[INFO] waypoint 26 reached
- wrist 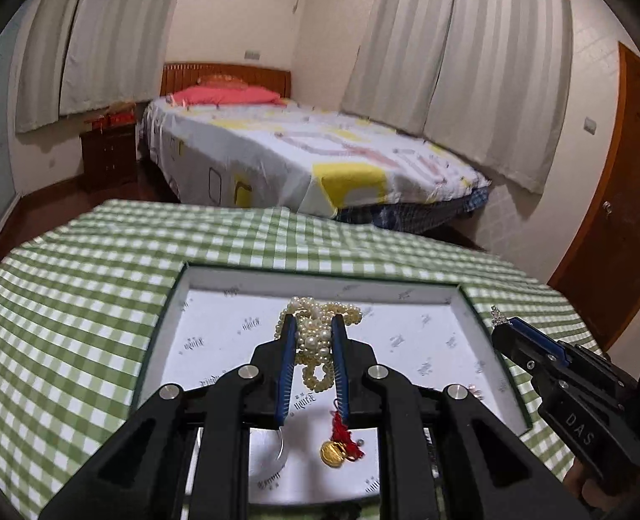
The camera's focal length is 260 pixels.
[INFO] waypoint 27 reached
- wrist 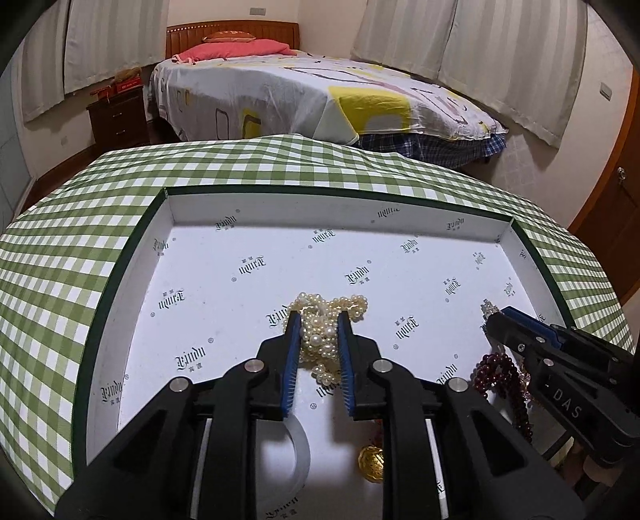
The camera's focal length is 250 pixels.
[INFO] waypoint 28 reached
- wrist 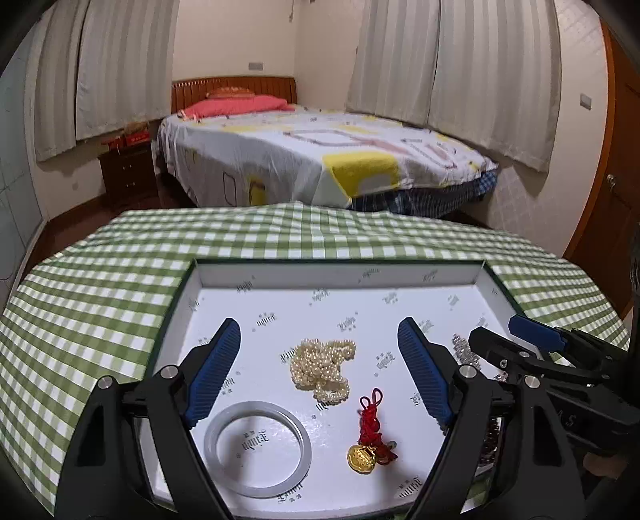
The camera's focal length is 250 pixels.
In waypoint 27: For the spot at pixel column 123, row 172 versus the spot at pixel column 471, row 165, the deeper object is the spot at pixel column 471, row 165.
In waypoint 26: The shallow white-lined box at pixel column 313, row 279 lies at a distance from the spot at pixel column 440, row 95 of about 175.6 cm.
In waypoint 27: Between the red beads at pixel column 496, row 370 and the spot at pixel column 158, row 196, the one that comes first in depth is the red beads at pixel column 496, row 370.
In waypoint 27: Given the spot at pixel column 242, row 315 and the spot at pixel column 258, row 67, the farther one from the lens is the spot at pixel column 258, row 67.
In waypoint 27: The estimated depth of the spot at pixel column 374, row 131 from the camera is 41.1 cm.
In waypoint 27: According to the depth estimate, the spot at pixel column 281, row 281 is 15.7 cm from the camera.
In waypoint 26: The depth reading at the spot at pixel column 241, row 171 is 60.1 cm.
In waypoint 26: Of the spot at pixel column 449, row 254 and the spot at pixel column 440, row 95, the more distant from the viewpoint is the spot at pixel column 440, row 95.
